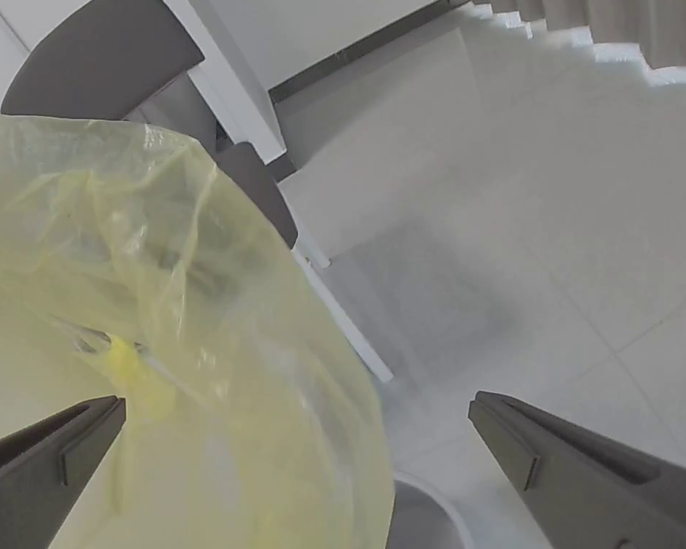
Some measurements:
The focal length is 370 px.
what depth is the spot at (462, 133) at
Roughly 111.9 cm.
Compare the depth of the spot at (283, 61) and the spot at (483, 54). Which is farther?
The spot at (283, 61).
What depth would a depth sensor at the camera report for the spot at (484, 133)?
I'd estimate 107.6 cm.
Depth-wise, the spot at (563, 147) or the spot at (238, 88): which comes first?
The spot at (563, 147) is closer.
Where along the depth axis is the spot at (563, 120), counting from the camera?
Approximately 96.7 cm.
